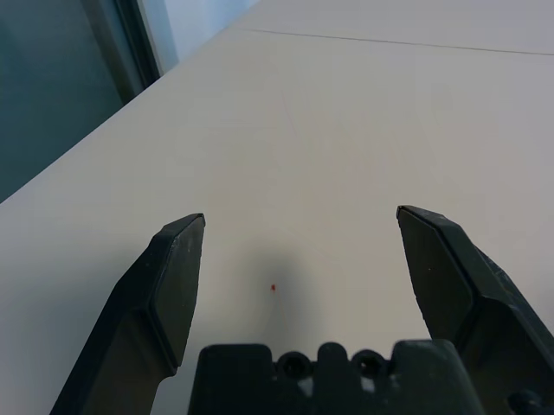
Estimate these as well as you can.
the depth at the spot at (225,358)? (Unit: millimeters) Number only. 64
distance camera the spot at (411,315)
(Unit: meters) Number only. 0.185
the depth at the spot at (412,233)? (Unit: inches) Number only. 4.5
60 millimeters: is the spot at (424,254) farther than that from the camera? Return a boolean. True
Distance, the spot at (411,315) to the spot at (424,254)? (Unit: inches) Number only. 3.8
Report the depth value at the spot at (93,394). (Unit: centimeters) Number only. 6.2
